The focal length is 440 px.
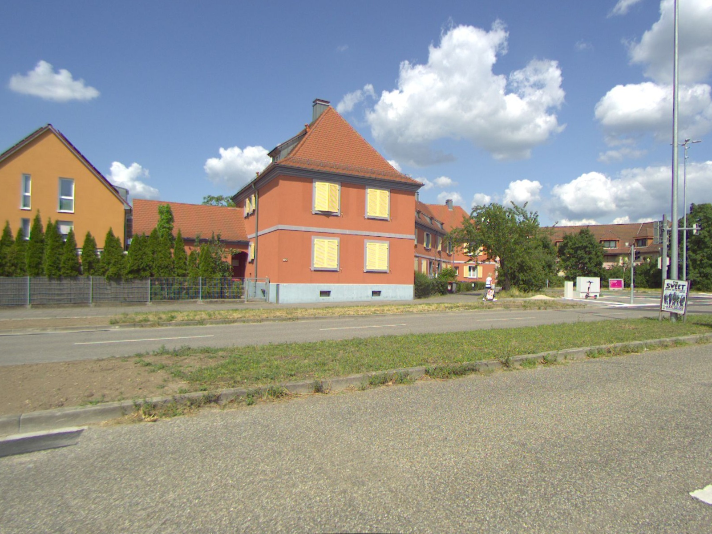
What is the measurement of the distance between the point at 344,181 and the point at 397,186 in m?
3.23

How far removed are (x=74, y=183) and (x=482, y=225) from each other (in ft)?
93.3

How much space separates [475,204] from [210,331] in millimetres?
23986

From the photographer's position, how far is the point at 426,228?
44635 mm

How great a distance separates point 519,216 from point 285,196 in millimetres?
17888

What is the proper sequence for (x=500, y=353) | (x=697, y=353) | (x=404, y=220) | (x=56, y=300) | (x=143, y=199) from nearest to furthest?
(x=500, y=353), (x=697, y=353), (x=56, y=300), (x=404, y=220), (x=143, y=199)

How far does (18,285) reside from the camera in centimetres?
1775

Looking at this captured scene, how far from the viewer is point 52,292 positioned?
59.8ft

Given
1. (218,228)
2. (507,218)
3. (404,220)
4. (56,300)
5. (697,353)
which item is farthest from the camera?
(507,218)

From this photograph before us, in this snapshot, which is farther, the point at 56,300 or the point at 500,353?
the point at 56,300

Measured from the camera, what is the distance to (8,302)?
17506mm

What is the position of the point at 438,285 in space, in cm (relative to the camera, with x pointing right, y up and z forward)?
(585, -130, 3093)

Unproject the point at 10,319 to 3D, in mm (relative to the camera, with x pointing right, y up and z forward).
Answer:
(-10766, -1565, 13840)

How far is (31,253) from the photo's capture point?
17869 millimetres

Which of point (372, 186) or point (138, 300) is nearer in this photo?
point (138, 300)

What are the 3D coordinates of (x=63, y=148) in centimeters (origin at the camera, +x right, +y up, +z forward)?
(-2000, 781, 3043)

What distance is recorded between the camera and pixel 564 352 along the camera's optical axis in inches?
296

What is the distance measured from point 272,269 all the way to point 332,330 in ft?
35.3

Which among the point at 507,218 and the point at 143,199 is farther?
the point at 507,218

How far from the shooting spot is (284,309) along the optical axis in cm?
1679

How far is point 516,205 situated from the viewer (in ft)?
104

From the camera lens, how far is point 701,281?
191 feet

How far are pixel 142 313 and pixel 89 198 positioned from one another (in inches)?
821
